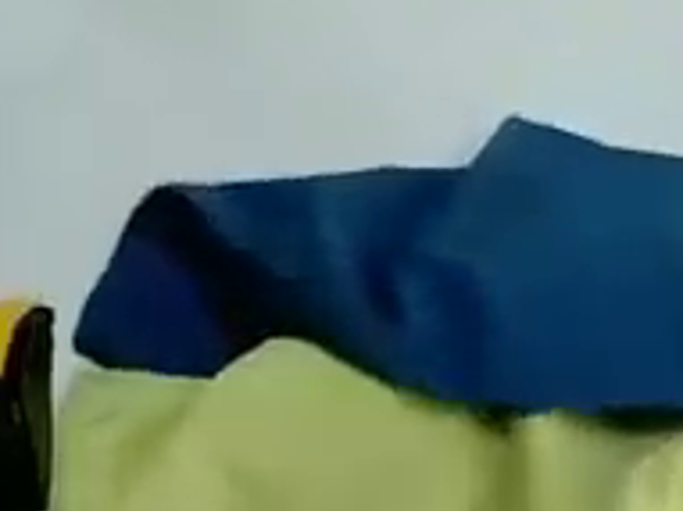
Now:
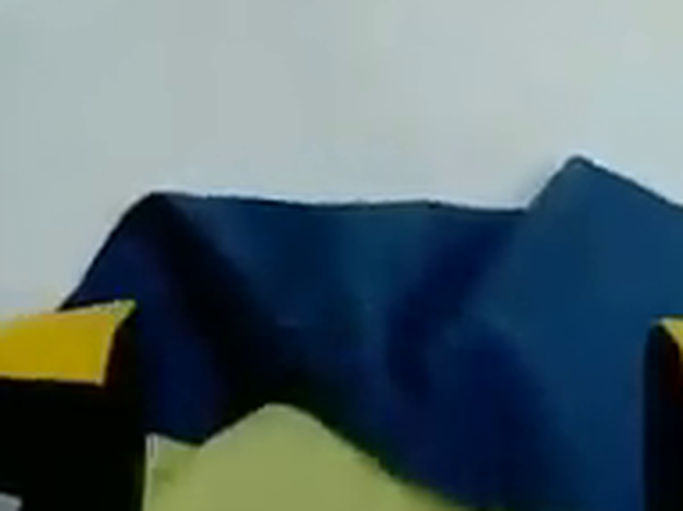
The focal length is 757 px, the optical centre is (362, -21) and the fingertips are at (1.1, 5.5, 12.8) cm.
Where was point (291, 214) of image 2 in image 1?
[275, 190]
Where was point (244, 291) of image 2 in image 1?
[243, 253]
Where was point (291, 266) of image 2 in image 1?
[280, 230]
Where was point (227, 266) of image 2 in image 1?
[225, 236]
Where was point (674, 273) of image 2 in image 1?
[614, 204]
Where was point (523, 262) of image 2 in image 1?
[471, 207]
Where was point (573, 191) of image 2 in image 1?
[510, 145]
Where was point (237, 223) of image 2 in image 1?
[232, 202]
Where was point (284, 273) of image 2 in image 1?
[274, 236]
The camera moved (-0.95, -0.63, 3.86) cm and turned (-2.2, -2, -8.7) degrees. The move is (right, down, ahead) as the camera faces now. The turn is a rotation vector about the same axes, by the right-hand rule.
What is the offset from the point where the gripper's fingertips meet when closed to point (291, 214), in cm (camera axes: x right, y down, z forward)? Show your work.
Same point in image 1: (275, 190)
Lens distortion: small
Corrected for the turn = (275, 190) rotated by (2.2, 2, 8.7) degrees = (274, 145)
Parallax in y = 145 − 214 = -69 px
Pixels from centre = 145 − (-21) = 166 px
Depth = (focal length × move down − pixels from centre × move ahead) / parallax = (757 × (-0.63) − 166 × 3.86) / (-69) = (-476.91 − 640.76) / (-69) = -1117.67 / (-69) = 16.2 cm
Right of the camera ≈ -1.6 cm
Down from the camera ≈ 5.3 cm
From the fingertips = (right, down, depth) − fingertips = (-1.6, 5.3, 16.2) − (1.1, 5.5, 12.8) = (-2.7, -0.2, 3.4) cm
Between the fingers? no
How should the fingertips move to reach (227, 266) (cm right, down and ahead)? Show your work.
Same point in image 1: (225, 236)
Lens distortion: significant, but it mostly cancels in the depth
Corrected for the turn = (225, 236) rotated by (2.2, 2, 8.7) degrees = (219, 181)
Parallax in y = 181 − 266 = -85 px
Pixels from centre = 181 − (-21) = 202 px
Depth = (focal length × move down − pixels from centre × move ahead) / parallax = (757 × (-0.63) − 202 × 3.86) / (-85) = (-476.91 − 779.72) / (-85) = -1256.63 / (-85) = 14.8 cm
Right of the camera ≈ -2.8 cm
Down from the camera ≈ 6.0 cm
From the fingertips = (right, down, depth) − fingertips = (-2.8, 6.0, 14.8) − (1.1, 5.5, 12.8) = (-3.9, 0.5, 2.0) cm
Between the fingers? no
